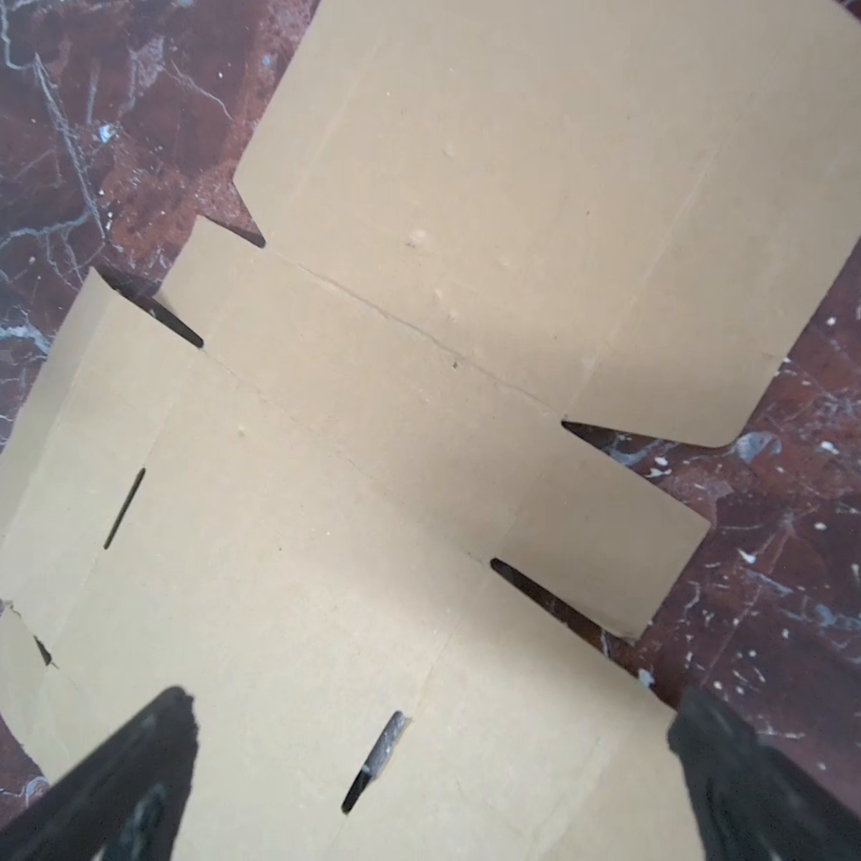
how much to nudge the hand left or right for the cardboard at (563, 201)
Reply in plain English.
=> Lining my fingers up with the cardboard at (563, 201) takes a sideways move of 47 mm to the right.
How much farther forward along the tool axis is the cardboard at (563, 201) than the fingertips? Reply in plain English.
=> Along the tool axis, the cardboard at (563, 201) sits beyond the tool tip by 132 mm.
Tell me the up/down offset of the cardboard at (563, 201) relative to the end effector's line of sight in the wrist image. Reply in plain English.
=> In the wrist view, the vertical jog that puts the tool tip in line with the cardboard at (563, 201) is 80 mm up.
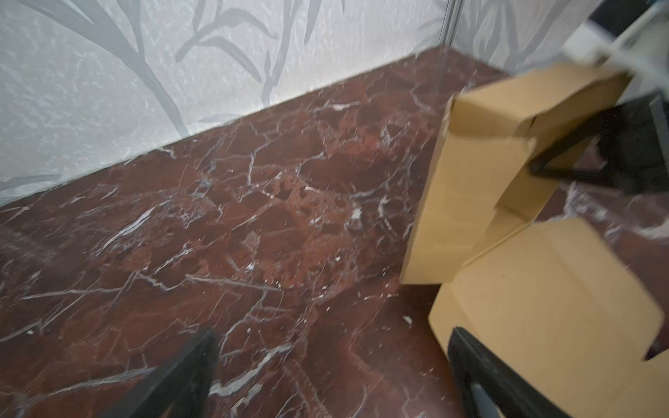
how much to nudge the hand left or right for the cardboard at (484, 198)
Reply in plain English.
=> Lining my fingers up with the cardboard at (484, 198) takes a sideways move of 106 mm to the right.
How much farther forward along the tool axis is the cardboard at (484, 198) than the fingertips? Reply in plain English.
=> Along the tool axis, the cardboard at (484, 198) sits beyond the tool tip by 88 mm.
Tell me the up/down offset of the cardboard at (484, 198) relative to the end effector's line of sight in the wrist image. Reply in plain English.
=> In the wrist view, the vertical jog that puts the tool tip in line with the cardboard at (484, 198) is 19 mm up.
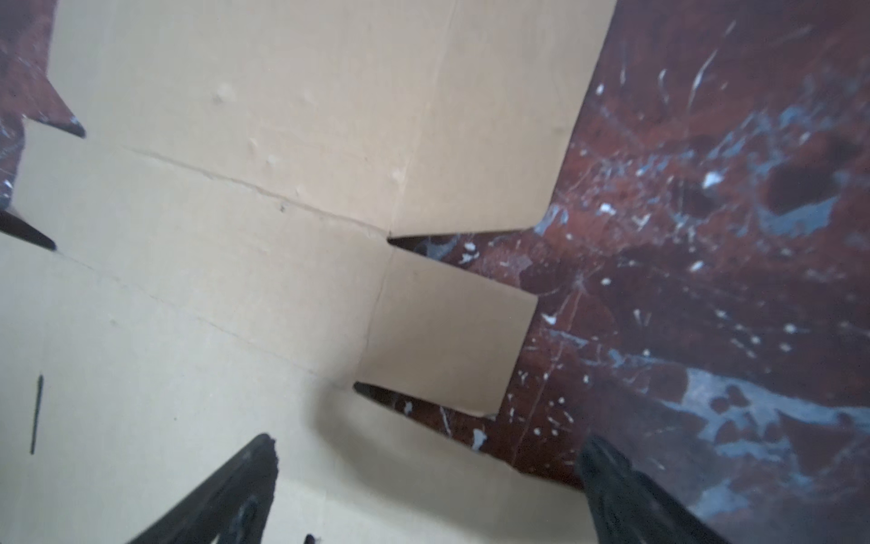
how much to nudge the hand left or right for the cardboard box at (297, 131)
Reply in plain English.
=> Lining my fingers up with the cardboard box at (297, 131) takes a sideways move of 48 mm to the left.
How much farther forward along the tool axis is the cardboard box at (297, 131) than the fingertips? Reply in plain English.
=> Along the tool axis, the cardboard box at (297, 131) sits beyond the tool tip by 59 mm.
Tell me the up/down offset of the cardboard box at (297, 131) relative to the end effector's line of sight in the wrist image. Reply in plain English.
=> In the wrist view, the vertical jog that puts the tool tip in line with the cardboard box at (297, 131) is 81 mm up.
